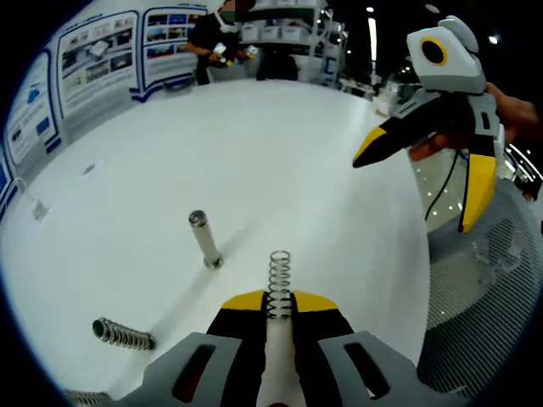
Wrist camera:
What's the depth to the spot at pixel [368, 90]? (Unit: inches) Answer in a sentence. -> The z-distance from the camera to the spot at pixel [368, 90] is 155.8 inches.
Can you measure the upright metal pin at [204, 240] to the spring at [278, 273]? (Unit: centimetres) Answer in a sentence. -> Going straight from the upright metal pin at [204, 240] to the spring at [278, 273] covers 6.6 centimetres.
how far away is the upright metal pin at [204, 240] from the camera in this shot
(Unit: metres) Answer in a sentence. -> The z-distance from the camera to the upright metal pin at [204, 240] is 0.113 metres.
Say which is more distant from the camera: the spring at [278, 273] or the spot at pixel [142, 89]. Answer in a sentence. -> Between the spring at [278, 273] and the spot at pixel [142, 89], the greater distance from the camera belongs to the spot at pixel [142, 89].
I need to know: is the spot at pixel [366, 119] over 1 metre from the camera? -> No
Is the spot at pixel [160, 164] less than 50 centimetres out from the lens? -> Yes
